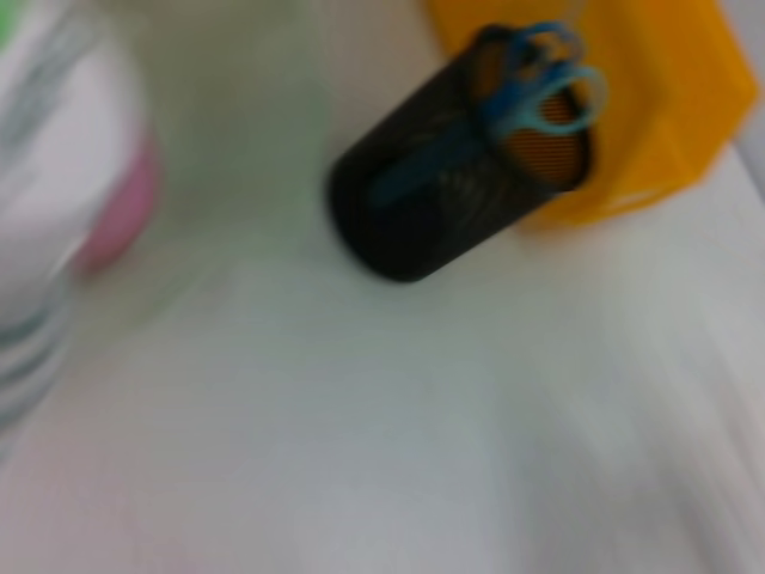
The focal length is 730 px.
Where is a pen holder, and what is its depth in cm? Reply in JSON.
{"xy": [428, 185], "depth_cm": 33.6}
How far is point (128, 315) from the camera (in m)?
0.277
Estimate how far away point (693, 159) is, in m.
0.506
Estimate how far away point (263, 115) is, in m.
0.353
